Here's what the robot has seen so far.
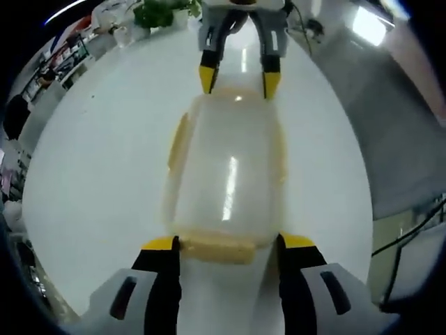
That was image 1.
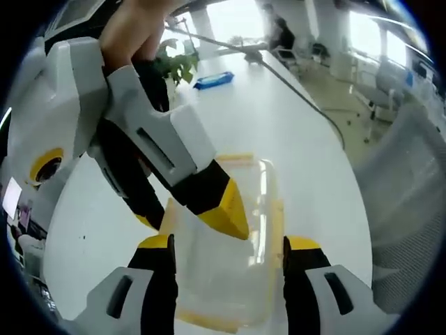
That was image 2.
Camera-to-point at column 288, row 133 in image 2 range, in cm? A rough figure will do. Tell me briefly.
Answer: Around 29 cm.
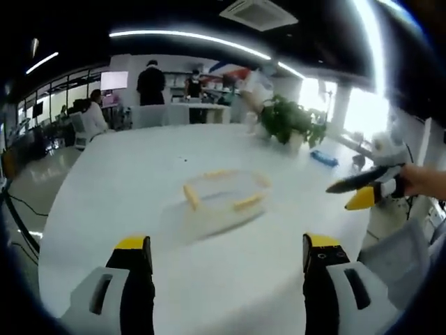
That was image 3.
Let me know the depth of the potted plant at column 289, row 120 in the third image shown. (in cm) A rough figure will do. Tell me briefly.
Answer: 68 cm, roughly.
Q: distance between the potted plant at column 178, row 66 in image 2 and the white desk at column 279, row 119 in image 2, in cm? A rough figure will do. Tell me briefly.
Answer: Approximately 46 cm.
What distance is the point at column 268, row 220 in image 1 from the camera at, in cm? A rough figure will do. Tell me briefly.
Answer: 13 cm or so.
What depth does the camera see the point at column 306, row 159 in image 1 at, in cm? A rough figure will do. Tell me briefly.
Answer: Somewhere near 15 cm.
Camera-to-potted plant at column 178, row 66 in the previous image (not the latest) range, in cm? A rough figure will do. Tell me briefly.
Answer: About 48 cm from the camera.
